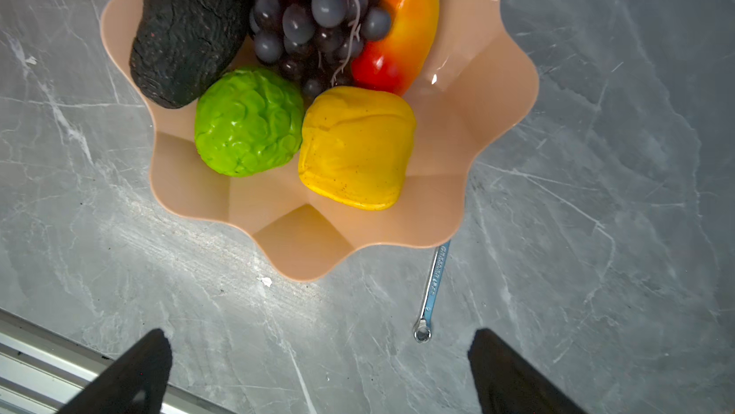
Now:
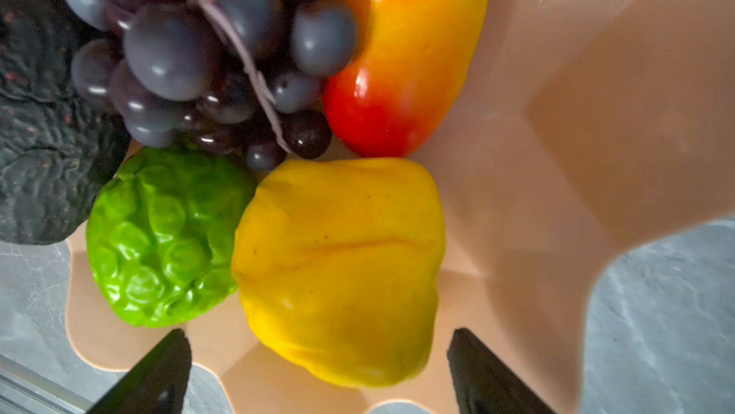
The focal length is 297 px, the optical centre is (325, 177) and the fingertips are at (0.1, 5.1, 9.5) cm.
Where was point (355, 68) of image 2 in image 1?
[380, 44]
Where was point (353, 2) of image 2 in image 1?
[389, 12]
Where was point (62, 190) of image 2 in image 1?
[200, 71]
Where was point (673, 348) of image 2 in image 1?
[503, 247]
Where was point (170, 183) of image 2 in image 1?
[273, 80]
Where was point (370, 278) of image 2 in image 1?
[384, 134]
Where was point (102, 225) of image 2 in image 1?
[234, 92]
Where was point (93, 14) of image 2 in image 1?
out of view
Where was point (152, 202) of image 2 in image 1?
[266, 85]
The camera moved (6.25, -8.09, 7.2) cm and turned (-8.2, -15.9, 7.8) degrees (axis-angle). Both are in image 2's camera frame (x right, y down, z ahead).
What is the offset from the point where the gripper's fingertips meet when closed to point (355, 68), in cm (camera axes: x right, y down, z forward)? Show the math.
In image 1: (380, 44)
Lens distortion: small, but non-square pixels can throw off triangulation
Depth by eye ~ 8.5 cm
Right of the camera ~ 0.9 cm
Down from the camera ~ -2.9 cm
From the fingertips = (right, down, depth) - fingertips = (0.9, -2.9, 8.5) - (0.1, 5.1, 9.5) = (0.8, -8.0, -1.0) cm
If I closed now, would that point be between the fingertips? no
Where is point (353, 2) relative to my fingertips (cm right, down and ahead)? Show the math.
In image 1: (389, 12)
Lens distortion: small
With the camera's turn undone = (389, 12) rotated by (8.2, 15.9, -7.8) degrees = (463, -86)
Disparity in x = 463 - 353 = 110 px
Pixels from centre = 463 - 325 = 138 px
Depth = (focal length * move right - pixels from centre * move ahead) / disparity = (297 * 6.25 - 138 * 7.2) / 110 = (1856.25 - 993.6) / 110 = 862.65 / 110 = 7.8 cm
Right of the camera ~ 0.7 cm
Down from the camera ~ -4.3 cm
From the fingertips = (right, down, depth) - fingertips = (0.7, -4.3, 7.8) - (0.1, 5.1, 9.5) = (0.6, -9.4, -1.7) cm
If I closed now, would that point be between the fingertips? no
